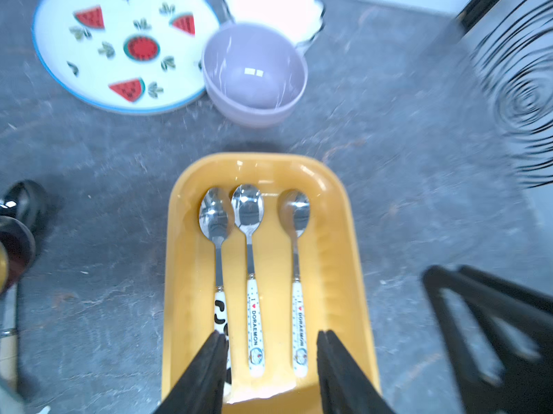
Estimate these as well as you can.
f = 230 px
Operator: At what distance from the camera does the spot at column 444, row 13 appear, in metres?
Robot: 0.500m
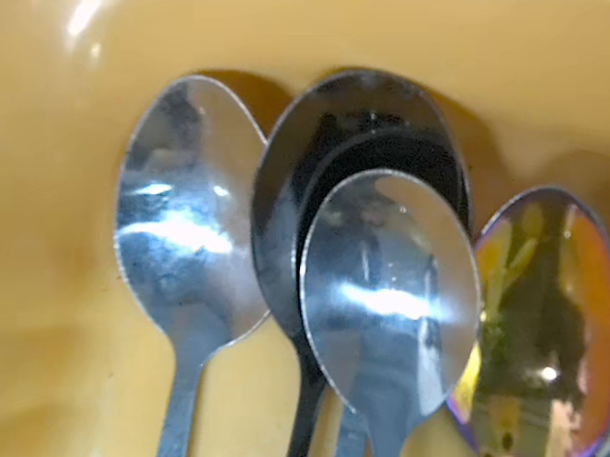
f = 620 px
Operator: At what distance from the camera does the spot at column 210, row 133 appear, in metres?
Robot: 0.115m
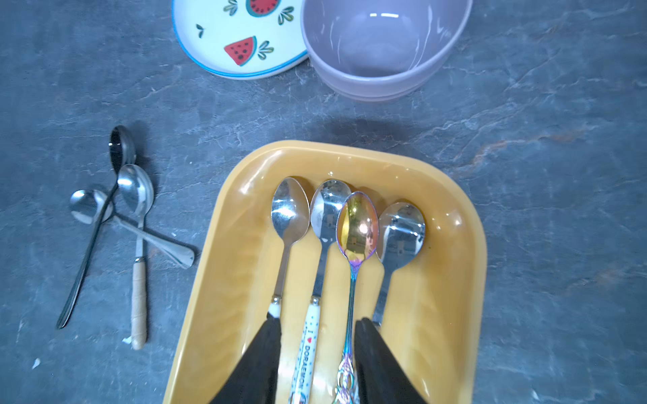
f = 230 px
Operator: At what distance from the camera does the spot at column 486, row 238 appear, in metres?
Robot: 0.178m
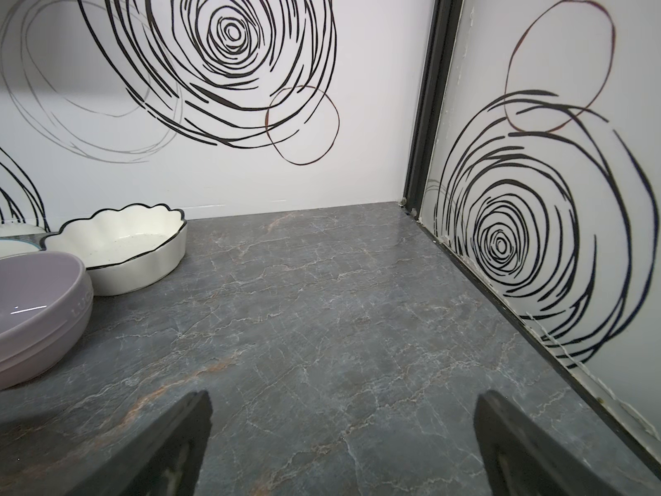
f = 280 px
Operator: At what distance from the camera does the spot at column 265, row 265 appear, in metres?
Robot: 0.357m
